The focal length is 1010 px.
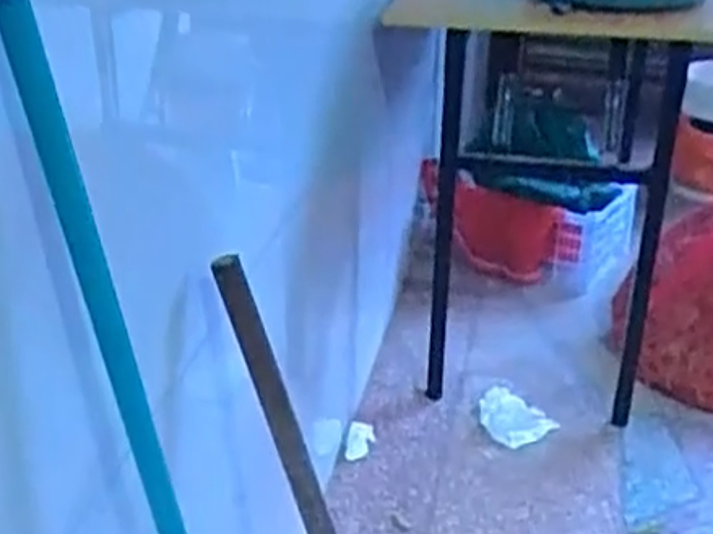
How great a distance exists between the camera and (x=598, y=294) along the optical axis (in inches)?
90.81

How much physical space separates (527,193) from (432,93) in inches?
15.99

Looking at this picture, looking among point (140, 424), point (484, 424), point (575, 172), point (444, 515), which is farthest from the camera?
point (575, 172)

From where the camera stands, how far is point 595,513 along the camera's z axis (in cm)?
172.1

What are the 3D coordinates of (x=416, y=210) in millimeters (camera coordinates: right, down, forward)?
(159, -151, 2714)

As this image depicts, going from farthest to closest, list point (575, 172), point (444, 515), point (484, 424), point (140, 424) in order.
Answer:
point (575, 172)
point (484, 424)
point (444, 515)
point (140, 424)

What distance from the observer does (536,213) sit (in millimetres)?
2324

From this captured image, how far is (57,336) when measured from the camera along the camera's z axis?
2.483 feet

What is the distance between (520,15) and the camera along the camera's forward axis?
1511mm

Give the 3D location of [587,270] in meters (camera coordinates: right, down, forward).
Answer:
(0.523, 0.008, 2.337)

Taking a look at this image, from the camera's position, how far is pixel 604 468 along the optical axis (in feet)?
6.018

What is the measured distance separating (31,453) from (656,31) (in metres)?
1.228

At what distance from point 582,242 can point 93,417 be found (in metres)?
1.671

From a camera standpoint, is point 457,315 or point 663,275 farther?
point 457,315

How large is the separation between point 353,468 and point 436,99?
0.767 m

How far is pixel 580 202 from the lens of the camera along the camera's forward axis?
2.363m

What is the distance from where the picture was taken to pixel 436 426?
1943 millimetres

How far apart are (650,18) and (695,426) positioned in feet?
2.520

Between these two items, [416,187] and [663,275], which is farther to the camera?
[416,187]

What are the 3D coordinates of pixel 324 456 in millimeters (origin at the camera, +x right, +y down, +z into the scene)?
(-58, 340, 1812)

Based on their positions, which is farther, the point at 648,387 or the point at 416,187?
the point at 416,187

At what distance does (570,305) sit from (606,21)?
93.2cm

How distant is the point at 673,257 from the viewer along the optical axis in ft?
6.809
